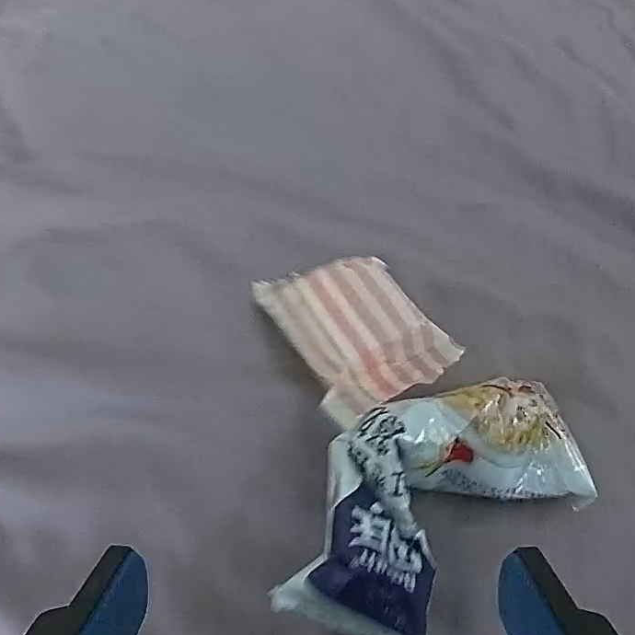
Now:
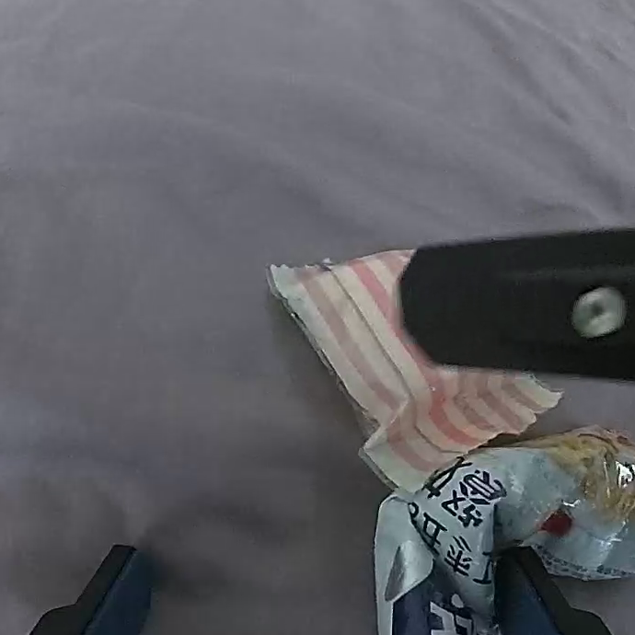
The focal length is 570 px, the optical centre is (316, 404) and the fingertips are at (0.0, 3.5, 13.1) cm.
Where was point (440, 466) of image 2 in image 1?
[368, 413]
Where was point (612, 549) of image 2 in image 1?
[518, 475]
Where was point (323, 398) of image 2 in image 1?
[293, 371]
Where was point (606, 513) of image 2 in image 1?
[502, 445]
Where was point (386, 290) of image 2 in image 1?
[329, 292]
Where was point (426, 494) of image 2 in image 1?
[357, 434]
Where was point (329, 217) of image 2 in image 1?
[297, 238]
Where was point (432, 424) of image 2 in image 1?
[370, 382]
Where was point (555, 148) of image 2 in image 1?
[493, 152]
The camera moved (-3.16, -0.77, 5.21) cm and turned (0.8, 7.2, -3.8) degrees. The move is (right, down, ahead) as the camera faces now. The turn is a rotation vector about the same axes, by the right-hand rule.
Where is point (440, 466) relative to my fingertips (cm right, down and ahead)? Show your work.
Same point in image 1: (368, 413)
Lens distortion: small
With the camera's turn undone = (368, 413) rotated by (-0.8, -7.2, 3.8) degrees = (295, 422)
Parallax in x = 295 - 440 = -145 px
Pixels from centre = 295 - 316 = -21 px
Depth = (focal length * move right - pixels from centre * move ahead) / parallax = (570 * (-3.16) - (-21) * 5.21) / (-145) = (-1801.2 - (-109.41)) / (-145) = -1691.79 / (-145) = 11.7 cm
Right of the camera = (x - centre x) * depth / focal length = (440 - 316) * 11.7 / 570 = 2.5 cm
Down from the camera = (y - centre y) * depth / focal length = (466 - 404) * 11.7 / 570 = 1.3 cm
Offset = (right, down, depth) - fingertips = (2.5, 1.3, 11.7) - (0.0, 3.5, 13.1) = (2.5, -2.2, -1.4) cm
Between the fingers? no
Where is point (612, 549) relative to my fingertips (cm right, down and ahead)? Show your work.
Same point in image 1: (518, 475)
Lens distortion: too large to triangulate
Depth by eye ~ 11.6 cm
Right of the camera ~ 6.8 cm
Down from the camera ~ 3.4 cm
Offset = (right, down, depth) - fingertips = (6.8, 3.4, 11.6) - (0.0, 3.5, 13.1) = (6.8, -0.1, -1.5) cm
Between the fingers? no
